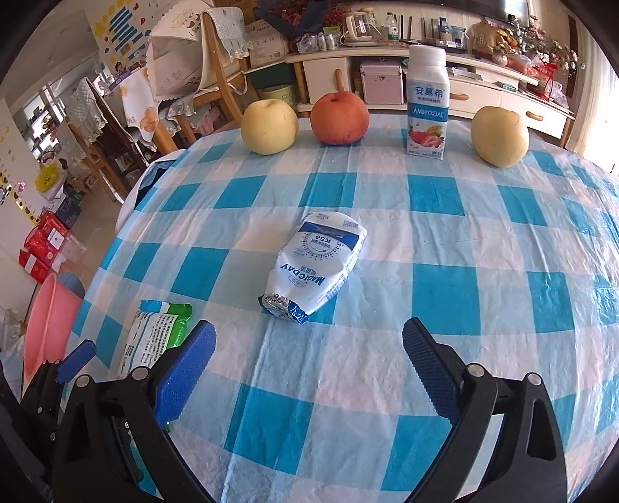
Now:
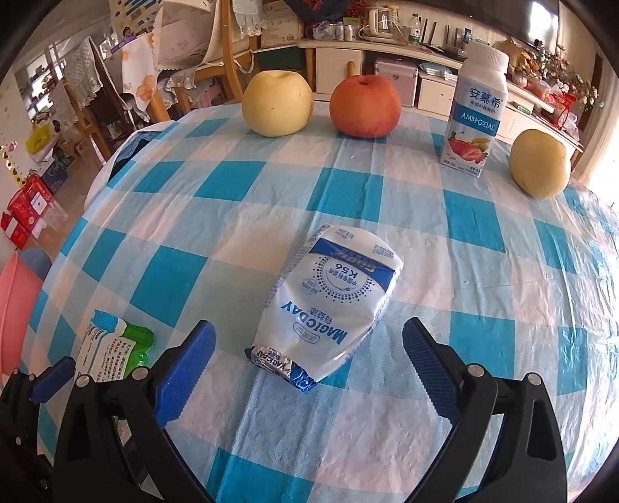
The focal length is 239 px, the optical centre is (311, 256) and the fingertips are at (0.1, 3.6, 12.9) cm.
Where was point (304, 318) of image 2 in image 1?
[297, 273]
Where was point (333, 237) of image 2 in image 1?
[314, 219]
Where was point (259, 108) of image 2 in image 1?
[254, 134]
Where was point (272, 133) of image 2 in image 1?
[268, 152]
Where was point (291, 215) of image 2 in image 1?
[287, 211]
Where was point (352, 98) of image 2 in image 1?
[326, 114]
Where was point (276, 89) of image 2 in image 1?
[265, 116]
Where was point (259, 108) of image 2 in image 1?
[255, 133]
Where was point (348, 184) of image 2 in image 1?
[329, 183]
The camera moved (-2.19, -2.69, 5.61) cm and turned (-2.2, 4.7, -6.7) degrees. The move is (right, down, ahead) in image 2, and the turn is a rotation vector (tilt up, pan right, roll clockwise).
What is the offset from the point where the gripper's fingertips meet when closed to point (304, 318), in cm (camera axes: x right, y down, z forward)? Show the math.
In image 1: (297, 273)
Lens distortion: small
Without the rotation = (297, 273) rotated by (2.2, -4.7, 6.7) degrees = (276, 261)
Shift in y = 261 - 318 = -57 px
Pixels from centre = 261 - 256 = 5 px
Depth = (focal length × move down - pixels from centre × move ahead) / shift = (239 × (-2.69) - 5 × 5.61) / (-57) = (-642.91 - 28.05) / (-57) = -670.96 / (-57) = 11.8 cm
Right of the camera = (x - centre x) × depth / focal length = (304 - 311) × 11.8 / 239 = -0.3 cm
Down from the camera = (y - centre y) × depth / focal length = (318 - 256) × 11.8 / 239 = 3.1 cm
From the fingertips = (right, down, depth) - fingertips = (-0.3, 3.1, 11.8) - (0.1, 3.6, 12.9) = (-0.4, -0.5, -1.1) cm
Between the fingers? yes
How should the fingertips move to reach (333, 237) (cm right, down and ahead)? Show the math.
In image 1: (314, 219)
Lens distortion: small
Without the rotation = (314, 219) rotated by (2.2, -4.7, 6.7) degrees = (299, 209)
Shift in x = 299 - 333 = -34 px
Pixels from centre = 299 - 311 = -12 px
Depth = (focal length × move right - pixels from centre × move ahead) / shift = (239 × (-2.19) - (-12) × 5.61) / (-34) = (-523.41 - (-67.32)) / (-34) = -456.09 / (-34) = 13.4 cm
Right of the camera = (x - centre x) × depth / focal length = (333 - 311) × 13.4 / 239 = 1.2 cm
Down from the camera = (y - centre y) × depth / focal length = (237 - 256) × 13.4 / 239 = -1.1 cm
From the fingertips = (right, down, depth) - fingertips = (1.2, -1.1, 13.4) - (0.1, 3.6, 12.9) = (1.1, -4.7, 0.5) cm
Between the fingers? no
